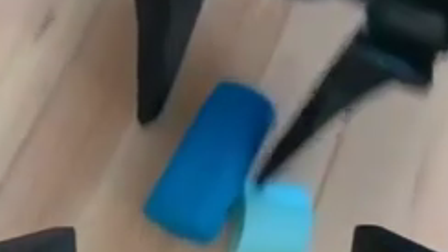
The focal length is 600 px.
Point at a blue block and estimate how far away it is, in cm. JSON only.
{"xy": [197, 192], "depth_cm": 22.4}
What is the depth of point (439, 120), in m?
0.29
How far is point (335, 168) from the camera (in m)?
0.27
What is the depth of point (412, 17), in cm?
18.7
